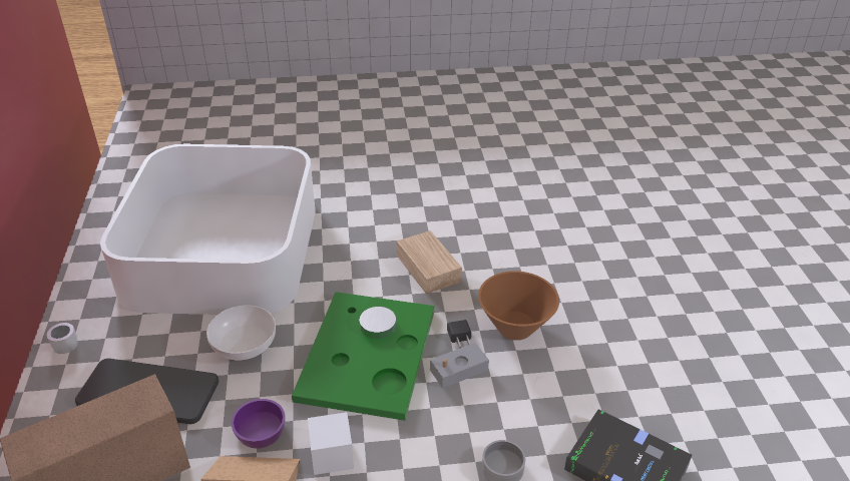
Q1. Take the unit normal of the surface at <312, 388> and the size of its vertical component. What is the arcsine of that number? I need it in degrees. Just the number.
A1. 90

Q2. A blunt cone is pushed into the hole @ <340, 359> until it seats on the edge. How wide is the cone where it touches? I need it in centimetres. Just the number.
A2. 2.2

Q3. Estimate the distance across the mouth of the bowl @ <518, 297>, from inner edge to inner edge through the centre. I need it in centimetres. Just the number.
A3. 9.5

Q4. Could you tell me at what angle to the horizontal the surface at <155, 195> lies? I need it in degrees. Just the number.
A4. 90

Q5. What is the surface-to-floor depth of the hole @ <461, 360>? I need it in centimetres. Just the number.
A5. 0.4

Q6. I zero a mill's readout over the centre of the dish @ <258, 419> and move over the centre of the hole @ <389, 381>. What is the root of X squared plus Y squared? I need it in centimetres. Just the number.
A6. 15.7

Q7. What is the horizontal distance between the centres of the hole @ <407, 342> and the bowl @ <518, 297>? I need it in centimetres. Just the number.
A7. 14.5

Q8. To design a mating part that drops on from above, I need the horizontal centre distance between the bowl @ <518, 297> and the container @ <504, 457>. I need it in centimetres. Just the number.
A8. 21.7

